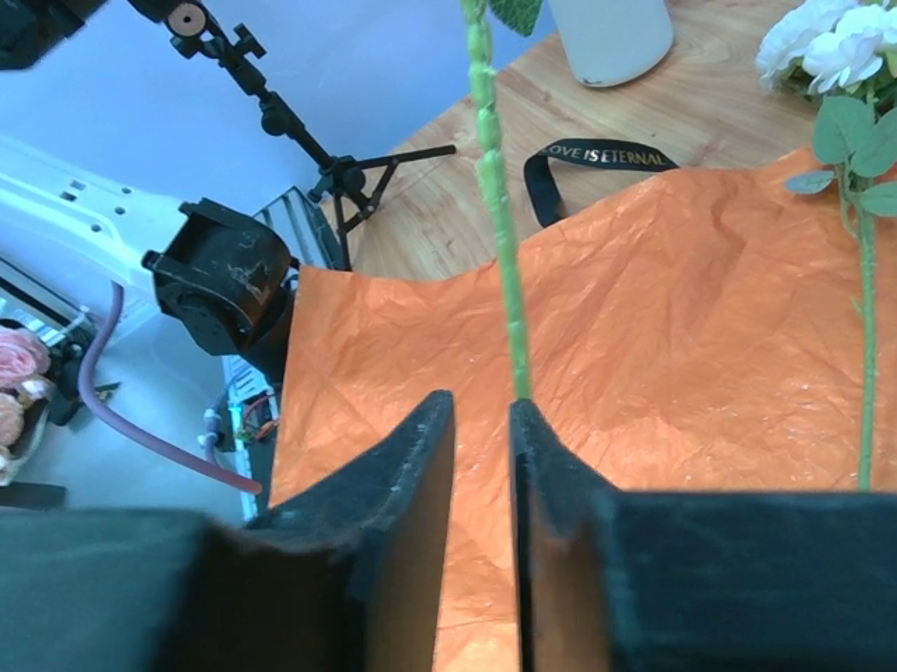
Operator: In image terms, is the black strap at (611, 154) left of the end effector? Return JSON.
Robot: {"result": false}
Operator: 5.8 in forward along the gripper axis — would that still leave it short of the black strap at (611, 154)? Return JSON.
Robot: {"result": true}
